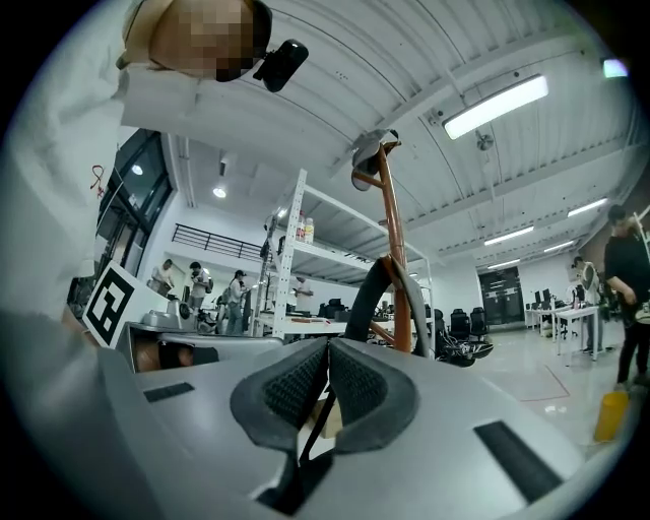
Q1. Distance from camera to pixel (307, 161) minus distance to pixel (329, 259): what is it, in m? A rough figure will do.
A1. around 0.8 m

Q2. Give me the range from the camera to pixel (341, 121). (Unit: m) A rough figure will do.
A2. around 1.3 m

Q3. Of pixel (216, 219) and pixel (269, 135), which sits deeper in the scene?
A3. pixel (216, 219)

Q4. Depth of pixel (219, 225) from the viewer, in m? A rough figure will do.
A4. around 5.3 m

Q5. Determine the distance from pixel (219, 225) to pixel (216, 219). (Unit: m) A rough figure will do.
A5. around 0.3 m

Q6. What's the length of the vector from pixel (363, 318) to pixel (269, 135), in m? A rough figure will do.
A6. around 2.0 m

